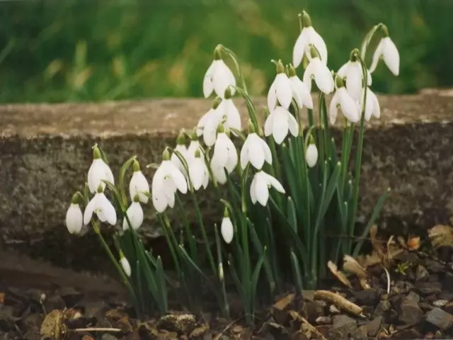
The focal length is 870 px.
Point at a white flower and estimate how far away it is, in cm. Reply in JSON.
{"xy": [307, 42], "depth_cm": 53.6}
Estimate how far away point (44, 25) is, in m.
0.60
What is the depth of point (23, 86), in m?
0.61
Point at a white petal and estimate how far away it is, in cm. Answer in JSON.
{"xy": [391, 56], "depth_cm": 54.3}
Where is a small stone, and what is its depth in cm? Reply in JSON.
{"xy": [410, 311], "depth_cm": 53.9}
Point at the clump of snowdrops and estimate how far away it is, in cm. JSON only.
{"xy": [248, 181], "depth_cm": 55.8}
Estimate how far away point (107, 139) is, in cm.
58.1
